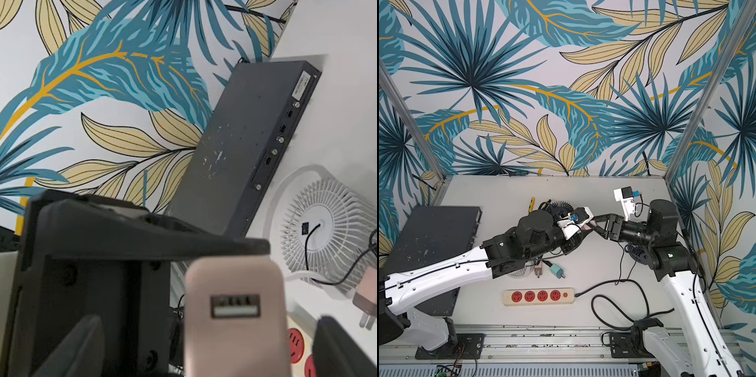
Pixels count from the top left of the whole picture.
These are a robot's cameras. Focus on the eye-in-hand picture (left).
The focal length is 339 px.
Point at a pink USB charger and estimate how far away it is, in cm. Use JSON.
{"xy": [232, 340], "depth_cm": 8.1}
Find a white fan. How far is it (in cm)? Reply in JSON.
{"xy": [324, 230], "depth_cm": 41.7}
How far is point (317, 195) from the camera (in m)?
0.451
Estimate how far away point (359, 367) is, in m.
0.073
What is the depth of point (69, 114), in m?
0.763
